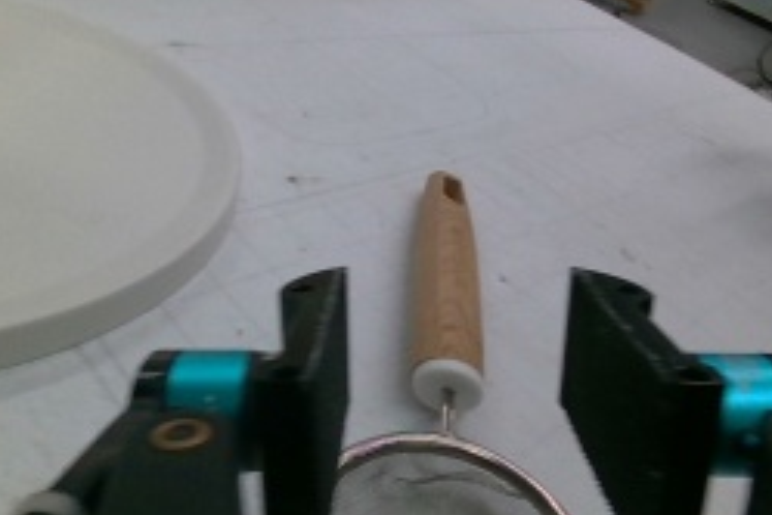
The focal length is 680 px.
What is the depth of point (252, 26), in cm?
37.5
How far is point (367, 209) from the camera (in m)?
0.264
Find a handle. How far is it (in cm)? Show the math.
Position in the image: (444, 308)
Edges: (417, 290), (479, 290)
Size in pixels = 479 - 417 = 62 px
True size ~ 2.0 cm
Depth = focal length * true size / size in pixels = 680 * 2.0 / 62 = 21.9 cm
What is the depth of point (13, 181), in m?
0.200
